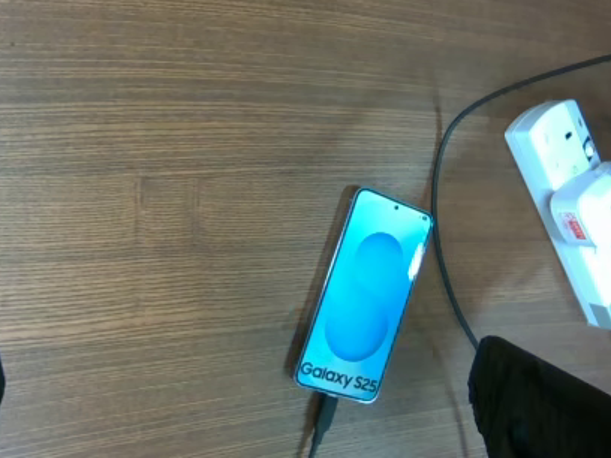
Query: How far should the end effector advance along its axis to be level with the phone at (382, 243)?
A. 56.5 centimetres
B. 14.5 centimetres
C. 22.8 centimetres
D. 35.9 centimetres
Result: C
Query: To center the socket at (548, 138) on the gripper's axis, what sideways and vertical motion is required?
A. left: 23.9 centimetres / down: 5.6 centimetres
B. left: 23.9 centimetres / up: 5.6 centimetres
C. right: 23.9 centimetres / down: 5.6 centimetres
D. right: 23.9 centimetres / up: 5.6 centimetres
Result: C
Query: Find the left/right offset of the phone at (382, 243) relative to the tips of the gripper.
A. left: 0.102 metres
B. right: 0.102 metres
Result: B
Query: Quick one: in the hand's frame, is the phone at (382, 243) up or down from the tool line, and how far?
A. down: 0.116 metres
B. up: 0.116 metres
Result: A
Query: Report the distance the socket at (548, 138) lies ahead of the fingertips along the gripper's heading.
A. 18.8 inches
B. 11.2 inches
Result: B
